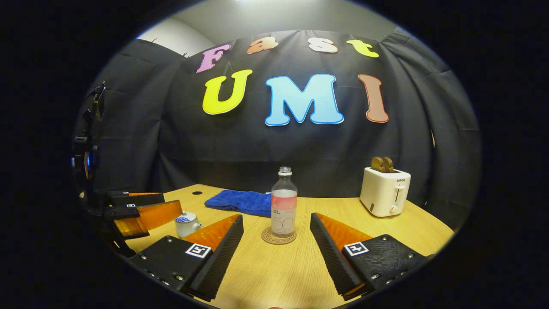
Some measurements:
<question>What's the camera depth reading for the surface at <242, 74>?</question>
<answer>59.5 cm</answer>
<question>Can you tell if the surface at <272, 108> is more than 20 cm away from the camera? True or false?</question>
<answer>true</answer>
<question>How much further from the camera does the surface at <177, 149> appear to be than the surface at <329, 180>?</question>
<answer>13.5 cm</answer>
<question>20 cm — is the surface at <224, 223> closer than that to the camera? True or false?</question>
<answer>true</answer>
